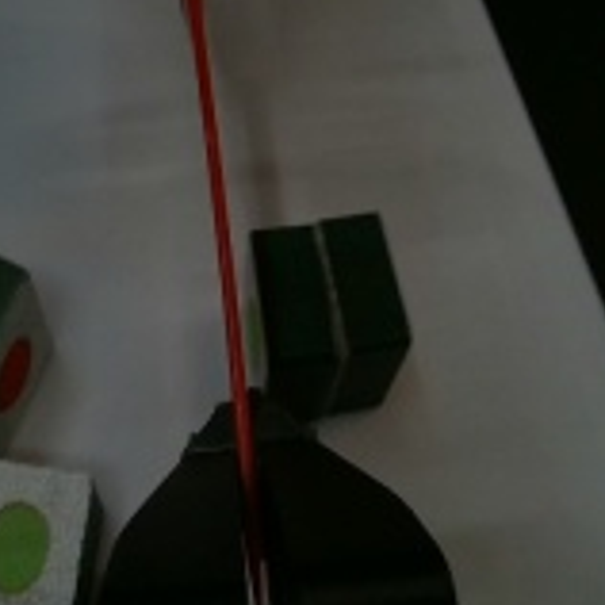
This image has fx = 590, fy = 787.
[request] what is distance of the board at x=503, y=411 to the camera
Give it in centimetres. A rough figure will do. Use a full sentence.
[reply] Relative to the camera, the board at x=503, y=411 sits at a depth of 23 centimetres.
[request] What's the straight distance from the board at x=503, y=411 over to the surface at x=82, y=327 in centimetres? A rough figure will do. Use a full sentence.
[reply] The straight-line distance between the board at x=503, y=411 and the surface at x=82, y=327 is 16 centimetres.
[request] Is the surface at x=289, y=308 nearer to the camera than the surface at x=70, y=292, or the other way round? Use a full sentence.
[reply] Comparing the surface at x=70, y=292 and the surface at x=289, y=308, the smaller distance from the camera belongs to the surface at x=289, y=308.
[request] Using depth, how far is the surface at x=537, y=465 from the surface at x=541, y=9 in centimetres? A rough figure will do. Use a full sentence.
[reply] The Euclidean distance from the surface at x=537, y=465 to the surface at x=541, y=9 measures 20 centimetres.
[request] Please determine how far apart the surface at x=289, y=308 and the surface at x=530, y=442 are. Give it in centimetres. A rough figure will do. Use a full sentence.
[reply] The surface at x=289, y=308 and the surface at x=530, y=442 are 10 centimetres apart.
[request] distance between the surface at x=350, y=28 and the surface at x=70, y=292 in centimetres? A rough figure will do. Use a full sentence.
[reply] The 3D distance between the surface at x=350, y=28 and the surface at x=70, y=292 comes to 17 centimetres.
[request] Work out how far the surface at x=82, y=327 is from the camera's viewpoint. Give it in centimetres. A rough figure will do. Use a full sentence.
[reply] The camera is separated from the surface at x=82, y=327 by 21 centimetres.
